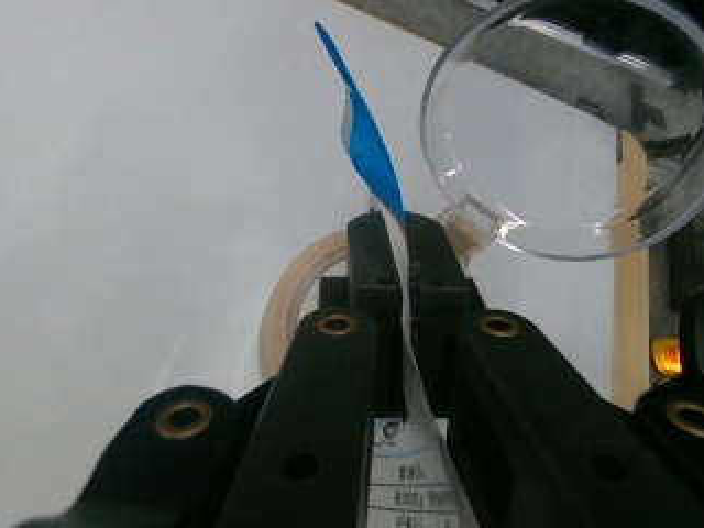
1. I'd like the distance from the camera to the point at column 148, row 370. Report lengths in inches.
Around 8.5 inches.
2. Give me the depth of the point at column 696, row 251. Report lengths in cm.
Around 130.6 centimetres.
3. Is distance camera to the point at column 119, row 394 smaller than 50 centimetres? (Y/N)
Y.
